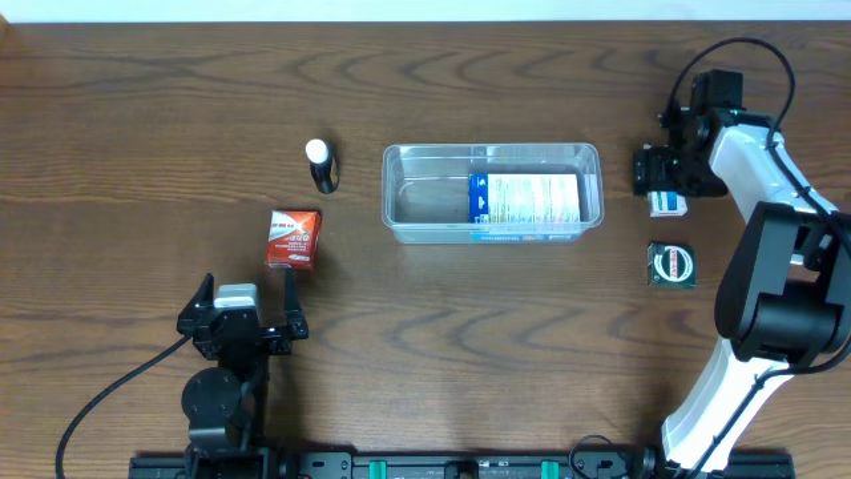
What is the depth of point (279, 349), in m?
0.725
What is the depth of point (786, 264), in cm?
50.7
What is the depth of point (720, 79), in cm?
75.1
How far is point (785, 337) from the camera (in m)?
0.519
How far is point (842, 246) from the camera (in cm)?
50.0
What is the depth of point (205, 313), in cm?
74.7
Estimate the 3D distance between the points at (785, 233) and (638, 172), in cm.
39.5
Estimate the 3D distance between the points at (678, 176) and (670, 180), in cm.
3.0
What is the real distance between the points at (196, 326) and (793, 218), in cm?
60.5
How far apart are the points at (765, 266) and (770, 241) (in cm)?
2.2
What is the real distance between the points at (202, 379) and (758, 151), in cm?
60.2
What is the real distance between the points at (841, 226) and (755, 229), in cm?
7.6
